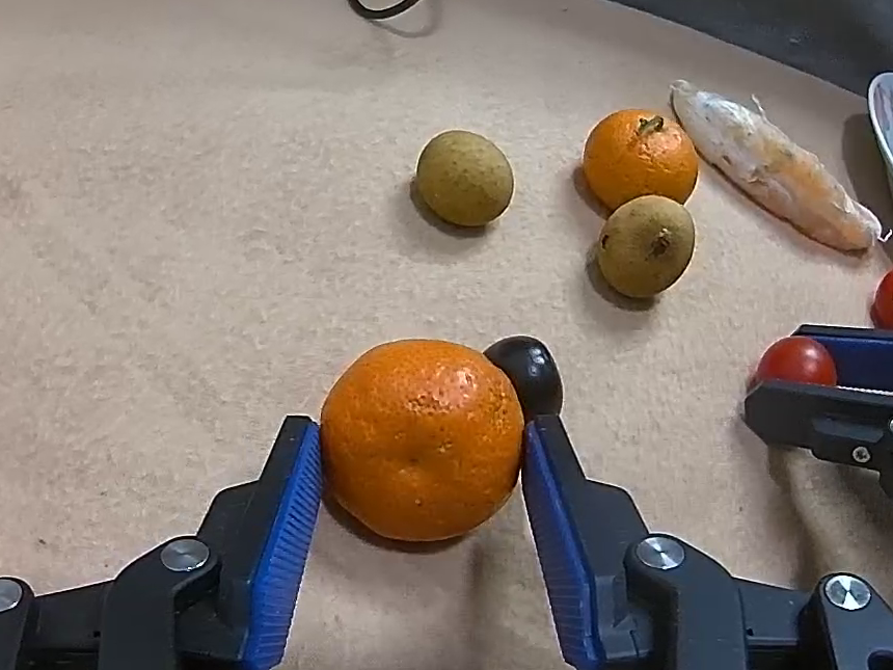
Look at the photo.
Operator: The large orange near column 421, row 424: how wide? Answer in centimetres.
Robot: Looks like 3.7 centimetres.
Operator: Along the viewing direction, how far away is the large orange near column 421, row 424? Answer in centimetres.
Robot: About 10.8 centimetres.
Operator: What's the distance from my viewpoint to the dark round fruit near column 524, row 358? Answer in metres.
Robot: That's 0.136 metres.
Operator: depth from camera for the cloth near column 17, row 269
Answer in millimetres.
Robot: Maybe 135 millimetres.
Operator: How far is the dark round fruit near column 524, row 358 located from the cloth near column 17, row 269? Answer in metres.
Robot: About 0.124 metres.
